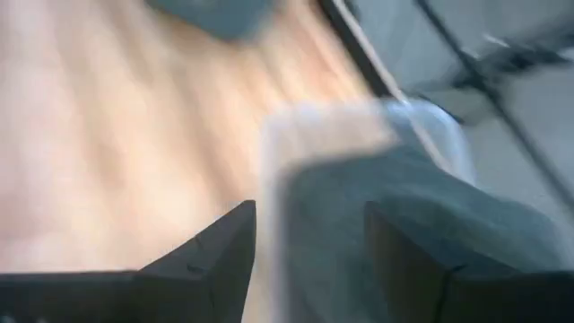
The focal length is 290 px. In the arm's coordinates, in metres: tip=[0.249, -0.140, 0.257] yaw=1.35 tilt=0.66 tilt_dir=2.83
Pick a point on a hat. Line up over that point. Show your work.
Hat: at (404, 223)
Where the gripper would land: (278, 241)
Gap right in the image: about 0.023 m
Gap up in the image: about -0.006 m (as if seen from straight overhead; perspective puts the point's pixel above the landing spot)
Image right, in the arm's axes = (cos(yaw), sin(yaw)) = (cos(1.35), sin(1.35)) = (0.219, 0.976)
Image up, in the arm's axes = (-sin(yaw), cos(yaw)) = (-0.976, 0.219)
Move = gap right * image right + gap up * image up = 0.023 * (0.219, 0.976) + (-0.006) * (-0.976, 0.219) = (0.011, 0.021) m
Goal = tip + move = (0.249, -0.140) + (0.011, 0.021) = (0.260, -0.119) m
Length of the move = sqrt(0.011^2 + 0.021^2) = 0.024 m
Already lined up (within 0.02 m)? 0.024 >= 0.02, so no
